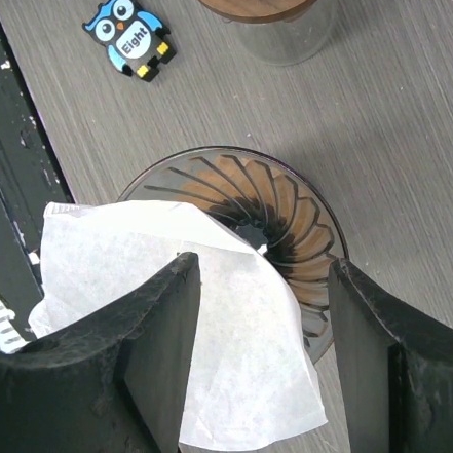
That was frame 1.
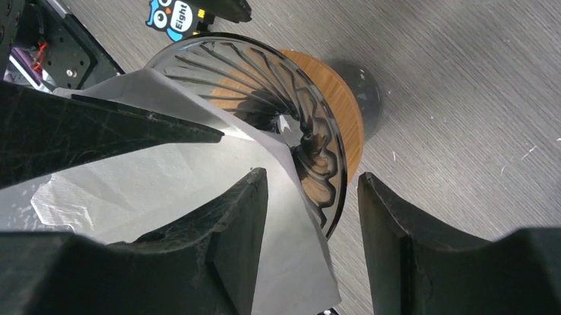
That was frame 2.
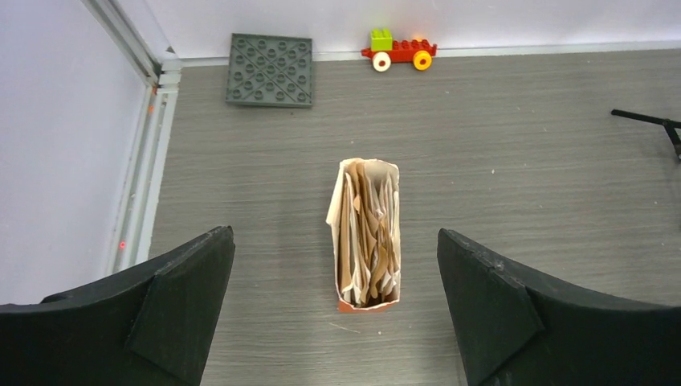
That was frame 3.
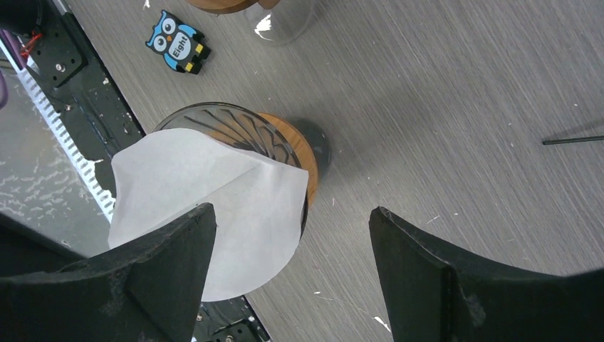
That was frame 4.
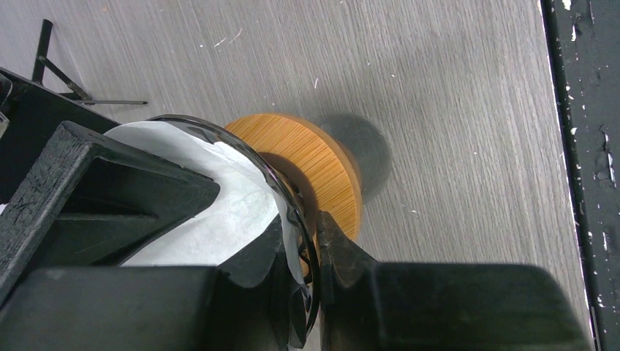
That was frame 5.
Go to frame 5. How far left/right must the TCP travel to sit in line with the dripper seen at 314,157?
right 0.5 cm

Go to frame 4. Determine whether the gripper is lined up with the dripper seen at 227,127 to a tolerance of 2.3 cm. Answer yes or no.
no

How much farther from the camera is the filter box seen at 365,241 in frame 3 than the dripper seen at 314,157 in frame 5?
13.6 cm

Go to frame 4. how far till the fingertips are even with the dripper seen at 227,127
5.4 cm

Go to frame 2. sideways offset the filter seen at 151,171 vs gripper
left 6.8 cm

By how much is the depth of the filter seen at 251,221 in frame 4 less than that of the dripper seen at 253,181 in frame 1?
4.8 cm

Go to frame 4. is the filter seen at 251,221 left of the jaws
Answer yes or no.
yes

